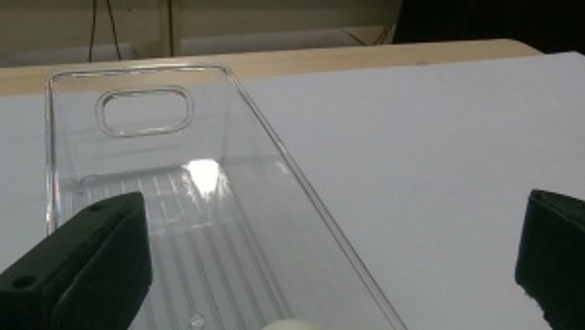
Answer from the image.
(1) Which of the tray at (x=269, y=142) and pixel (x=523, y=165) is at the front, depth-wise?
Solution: Going with the tray at (x=269, y=142).
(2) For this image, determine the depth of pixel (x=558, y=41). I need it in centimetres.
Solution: I'd say 106.3 cm.
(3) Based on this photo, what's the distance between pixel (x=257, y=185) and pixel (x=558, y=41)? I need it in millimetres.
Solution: Straight line: 1110 mm.
